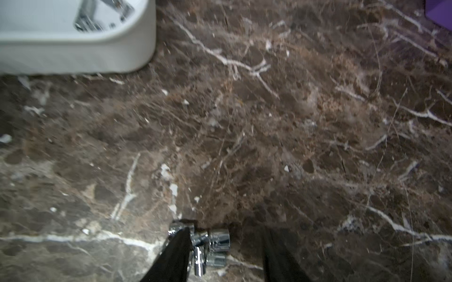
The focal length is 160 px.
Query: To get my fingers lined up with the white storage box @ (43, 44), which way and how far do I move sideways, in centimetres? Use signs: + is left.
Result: 15.4
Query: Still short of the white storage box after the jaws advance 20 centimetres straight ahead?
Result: No
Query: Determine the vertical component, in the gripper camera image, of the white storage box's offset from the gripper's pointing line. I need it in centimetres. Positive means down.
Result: -9.9
